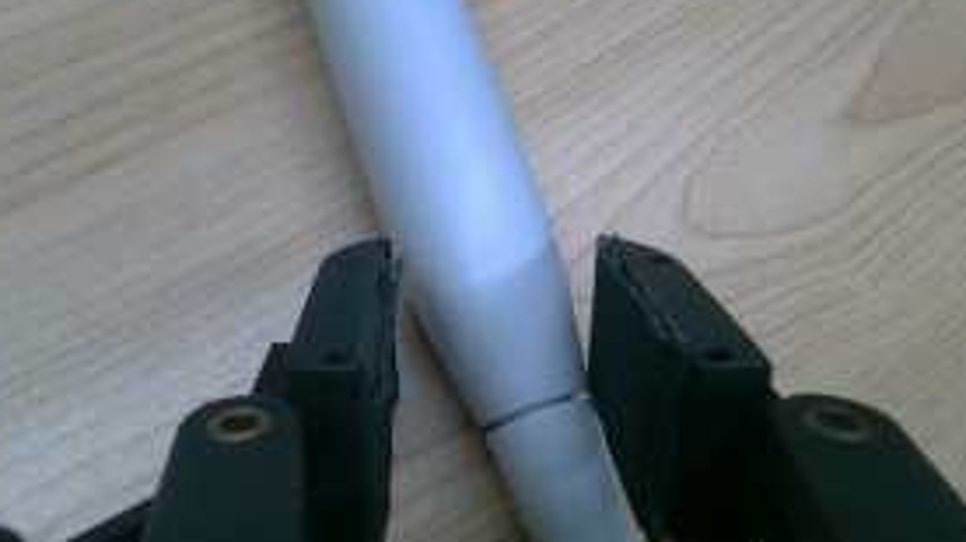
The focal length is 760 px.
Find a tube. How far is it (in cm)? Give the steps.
Position in the image: (428, 124)
Edge pixels: (407, 278), (548, 225)
Apparent span = sqrt((548 - 407)^2 + (278 - 225)^2) = 151 px
True span: about 2.0 cm
Depth = focal length * true span / apparent span = 760 * 2.0 / 151 = 10.1 cm
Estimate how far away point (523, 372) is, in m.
0.094
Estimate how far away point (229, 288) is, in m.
0.122
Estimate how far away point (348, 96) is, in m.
0.125
